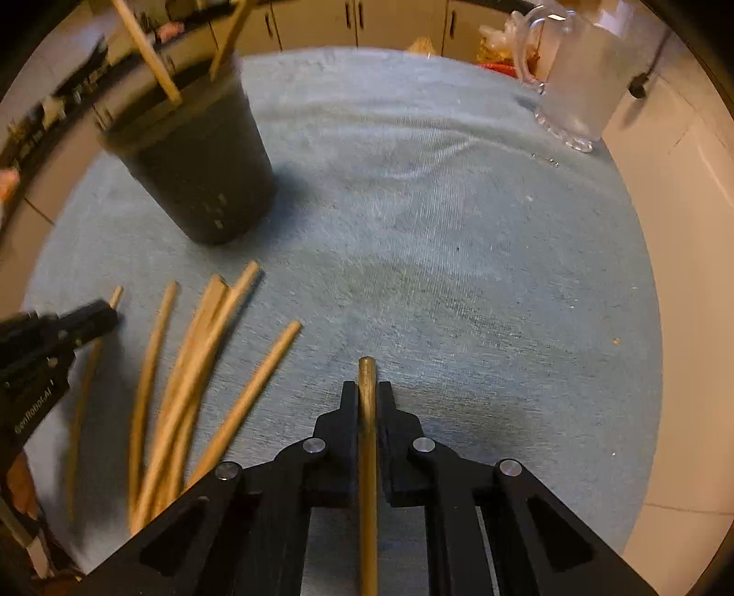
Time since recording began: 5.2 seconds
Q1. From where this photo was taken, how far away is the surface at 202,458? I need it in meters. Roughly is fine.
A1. Roughly 0.12 m.

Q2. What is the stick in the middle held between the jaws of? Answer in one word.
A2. Gripper

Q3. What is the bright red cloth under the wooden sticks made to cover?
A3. The cloth is blue, not red.

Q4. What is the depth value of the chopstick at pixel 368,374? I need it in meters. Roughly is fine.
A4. Roughly 0.13 m.

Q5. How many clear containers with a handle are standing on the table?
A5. There is one clear container with a handle.

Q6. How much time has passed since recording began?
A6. 5.2 seconds have passed since recording began.

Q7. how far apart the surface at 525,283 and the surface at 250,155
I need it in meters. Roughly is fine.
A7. Roughly 0.17 m.

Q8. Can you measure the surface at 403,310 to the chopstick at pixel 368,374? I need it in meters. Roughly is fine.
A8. Roughly 0.04 m.

